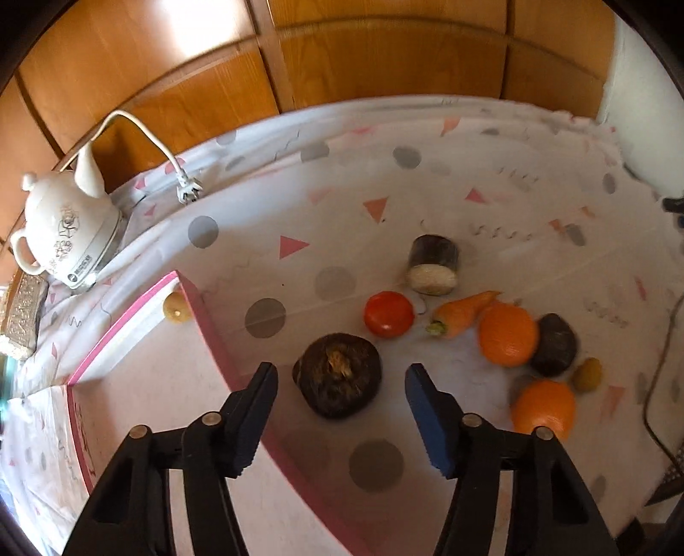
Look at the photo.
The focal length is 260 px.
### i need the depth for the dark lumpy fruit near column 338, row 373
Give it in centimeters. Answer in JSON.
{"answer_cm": 12.9}

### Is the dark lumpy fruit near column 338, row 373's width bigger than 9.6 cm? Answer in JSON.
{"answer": false}

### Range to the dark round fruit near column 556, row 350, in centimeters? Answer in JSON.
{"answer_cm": 12.0}

